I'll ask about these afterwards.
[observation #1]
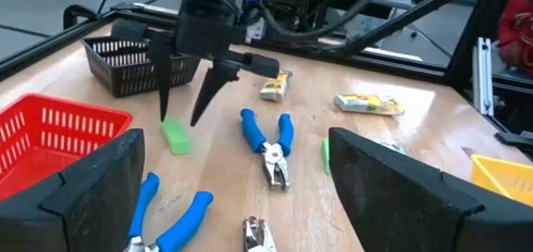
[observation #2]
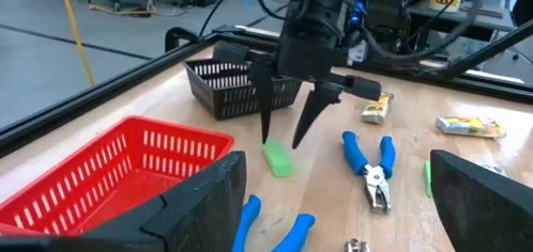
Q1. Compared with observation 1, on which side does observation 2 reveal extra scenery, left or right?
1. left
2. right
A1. 1.

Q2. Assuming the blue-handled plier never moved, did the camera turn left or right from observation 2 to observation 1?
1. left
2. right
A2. 2.

